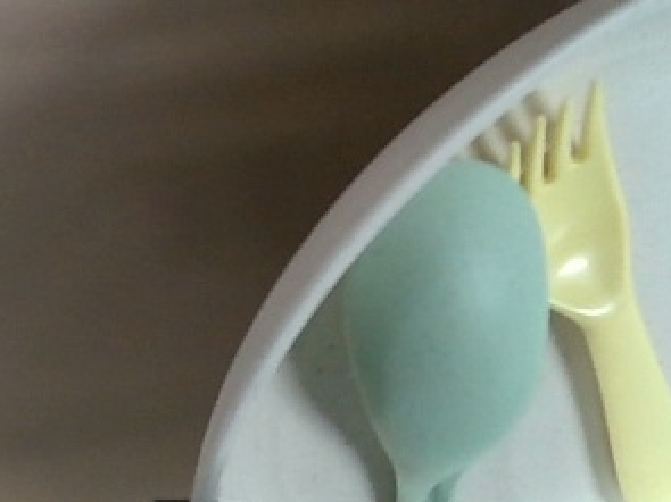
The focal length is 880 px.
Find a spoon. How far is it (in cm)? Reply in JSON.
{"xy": [444, 296], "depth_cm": 15.4}
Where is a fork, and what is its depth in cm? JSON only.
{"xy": [572, 178], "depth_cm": 16.2}
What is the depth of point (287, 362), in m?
0.160
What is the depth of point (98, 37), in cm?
18.3
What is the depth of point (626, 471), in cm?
19.7
